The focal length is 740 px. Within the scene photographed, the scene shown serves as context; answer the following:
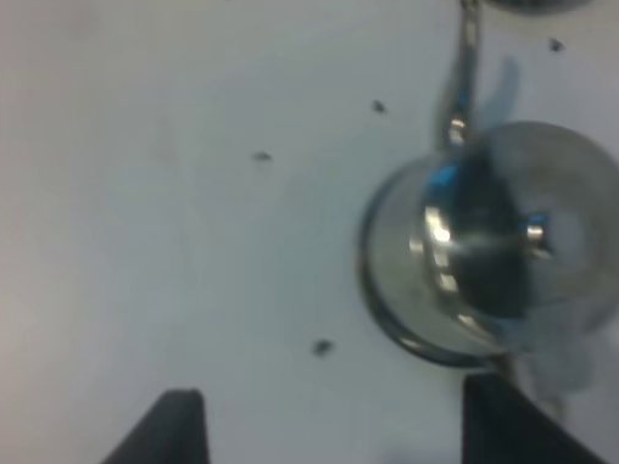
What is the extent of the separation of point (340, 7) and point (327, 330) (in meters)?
0.159

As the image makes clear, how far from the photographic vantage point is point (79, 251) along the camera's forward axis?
34.5cm

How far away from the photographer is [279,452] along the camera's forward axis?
0.336 metres

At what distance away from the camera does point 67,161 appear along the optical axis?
0.352 m

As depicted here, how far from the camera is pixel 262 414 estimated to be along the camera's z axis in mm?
338

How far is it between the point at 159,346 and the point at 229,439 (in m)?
0.053

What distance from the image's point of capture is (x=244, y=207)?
0.352 metres

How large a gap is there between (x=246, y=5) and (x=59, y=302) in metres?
0.169

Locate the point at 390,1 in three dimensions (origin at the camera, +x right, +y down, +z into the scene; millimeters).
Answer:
(40, -115, 371)

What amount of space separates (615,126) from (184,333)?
0.752 feet

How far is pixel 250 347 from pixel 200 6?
6.62 inches

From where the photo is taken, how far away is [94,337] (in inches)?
13.38

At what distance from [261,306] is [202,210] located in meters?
0.053

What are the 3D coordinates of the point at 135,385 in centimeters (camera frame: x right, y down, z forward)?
(-7.9, 7.0, 33.8)

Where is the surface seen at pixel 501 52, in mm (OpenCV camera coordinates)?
(94, -88, 367)

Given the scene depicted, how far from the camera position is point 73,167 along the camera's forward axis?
13.83 inches

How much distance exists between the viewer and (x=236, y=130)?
0.358 m

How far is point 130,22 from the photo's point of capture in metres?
0.363
